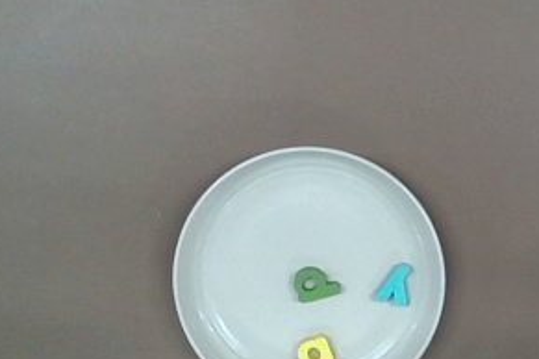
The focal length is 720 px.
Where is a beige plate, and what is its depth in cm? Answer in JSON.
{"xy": [247, 239], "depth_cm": 53.9}
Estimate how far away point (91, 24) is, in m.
0.533
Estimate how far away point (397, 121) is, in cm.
53.2
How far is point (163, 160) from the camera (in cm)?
54.1
